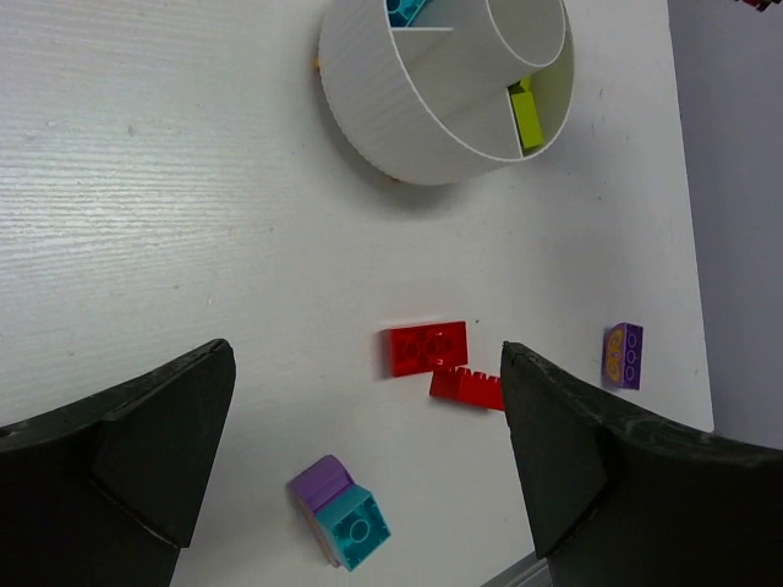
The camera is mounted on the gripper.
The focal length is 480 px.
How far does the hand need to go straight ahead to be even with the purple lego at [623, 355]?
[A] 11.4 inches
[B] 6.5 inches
B

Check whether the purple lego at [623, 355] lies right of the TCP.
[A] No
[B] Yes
B

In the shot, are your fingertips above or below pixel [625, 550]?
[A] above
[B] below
A

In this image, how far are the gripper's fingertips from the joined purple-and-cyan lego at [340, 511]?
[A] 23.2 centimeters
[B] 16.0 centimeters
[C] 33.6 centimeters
B

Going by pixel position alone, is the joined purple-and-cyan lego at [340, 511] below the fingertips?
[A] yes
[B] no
A

